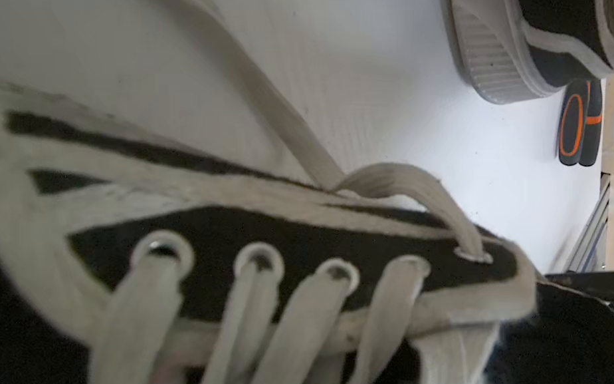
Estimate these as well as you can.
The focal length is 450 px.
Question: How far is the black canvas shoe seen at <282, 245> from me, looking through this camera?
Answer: 3.9 in

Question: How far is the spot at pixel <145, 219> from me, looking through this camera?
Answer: 3.8 in

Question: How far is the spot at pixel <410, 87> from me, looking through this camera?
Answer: 7.8 in

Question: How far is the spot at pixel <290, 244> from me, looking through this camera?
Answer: 3.9 in

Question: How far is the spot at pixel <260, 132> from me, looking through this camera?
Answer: 5.8 in

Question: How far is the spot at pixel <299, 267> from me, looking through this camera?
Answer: 3.8 in

